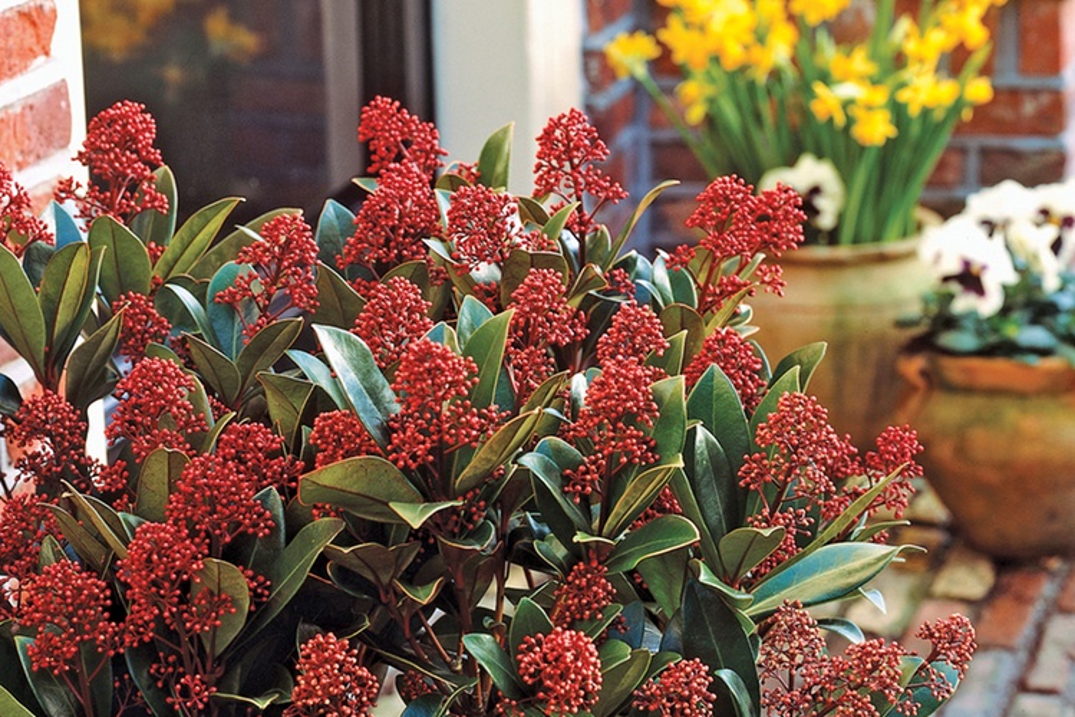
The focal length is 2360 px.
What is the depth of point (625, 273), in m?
1.348
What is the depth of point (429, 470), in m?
1.219
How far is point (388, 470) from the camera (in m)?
1.197
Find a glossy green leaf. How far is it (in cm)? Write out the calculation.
Location: (824, 575)
Edge pixels: (747, 609), (899, 548)
Size in the image = sqrt((899 - 747)^2 + (609 - 548)^2) = 164 px
Physical size: about 8.7 cm
Depth = focal length * physical size / size in the image = 2360 * 8.7 / 164 = 125.2 cm
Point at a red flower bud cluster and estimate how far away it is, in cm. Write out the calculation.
Location: (739, 237)
Edge pixels: (698, 309), (785, 186)
Size in the image = sqrt((785 - 698)^2 + (309 - 186)^2) = 151 px
Physical size: about 8.5 cm
Depth = focal length * physical size / size in the image = 2360 * 8.5 / 151 = 132.8 cm
